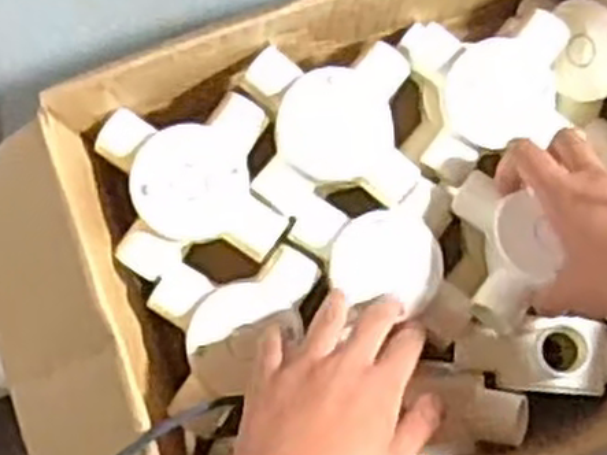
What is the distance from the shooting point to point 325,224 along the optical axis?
0.599m

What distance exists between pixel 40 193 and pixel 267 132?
140 millimetres

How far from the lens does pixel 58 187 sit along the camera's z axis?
1.716 feet

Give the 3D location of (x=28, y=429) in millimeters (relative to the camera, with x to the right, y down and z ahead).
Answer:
(-154, 113, 599)

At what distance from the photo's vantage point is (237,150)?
1.952ft

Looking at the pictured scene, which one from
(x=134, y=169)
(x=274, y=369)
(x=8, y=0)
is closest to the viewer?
(x=274, y=369)

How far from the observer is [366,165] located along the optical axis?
604mm

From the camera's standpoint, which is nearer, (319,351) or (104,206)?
(319,351)

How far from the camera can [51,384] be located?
1.873 feet

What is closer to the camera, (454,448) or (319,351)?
(319,351)

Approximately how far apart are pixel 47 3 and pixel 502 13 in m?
0.295

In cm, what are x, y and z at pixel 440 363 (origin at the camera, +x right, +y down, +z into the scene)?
(8.3, 8.3, 62.2)

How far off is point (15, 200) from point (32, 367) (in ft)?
0.311

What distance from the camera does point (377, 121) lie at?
603mm

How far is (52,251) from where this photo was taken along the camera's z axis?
0.536 metres

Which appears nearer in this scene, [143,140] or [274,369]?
[274,369]

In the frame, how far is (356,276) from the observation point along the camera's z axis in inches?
23.20

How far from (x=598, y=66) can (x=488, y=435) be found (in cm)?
23.1

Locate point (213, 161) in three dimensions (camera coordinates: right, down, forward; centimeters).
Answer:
(-5.1, -3.8, 59.4)

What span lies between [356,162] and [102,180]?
0.147 meters

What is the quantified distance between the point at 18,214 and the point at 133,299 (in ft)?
0.286

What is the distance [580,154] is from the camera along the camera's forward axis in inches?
21.69

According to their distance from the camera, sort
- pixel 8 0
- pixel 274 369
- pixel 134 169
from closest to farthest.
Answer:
1. pixel 274 369
2. pixel 134 169
3. pixel 8 0
